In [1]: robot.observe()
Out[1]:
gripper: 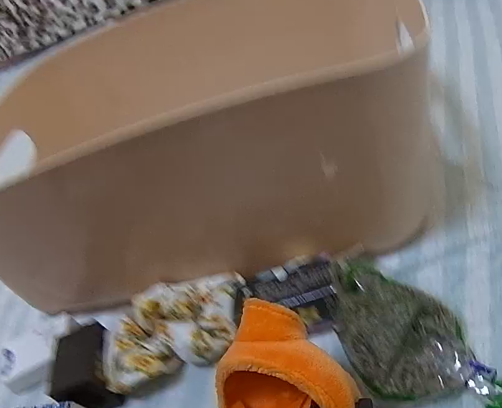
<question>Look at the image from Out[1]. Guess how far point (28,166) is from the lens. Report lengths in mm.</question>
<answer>352 mm</answer>
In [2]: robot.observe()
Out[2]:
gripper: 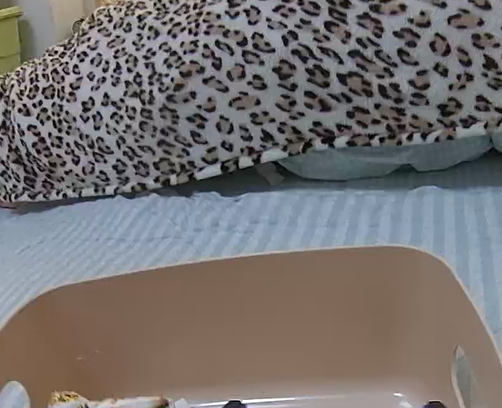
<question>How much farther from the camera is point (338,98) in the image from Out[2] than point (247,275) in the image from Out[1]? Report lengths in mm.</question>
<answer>325 mm</answer>
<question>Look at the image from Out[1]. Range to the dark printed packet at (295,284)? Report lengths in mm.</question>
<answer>209 mm</answer>
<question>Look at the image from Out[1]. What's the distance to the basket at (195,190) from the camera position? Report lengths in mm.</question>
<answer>201 mm</answer>
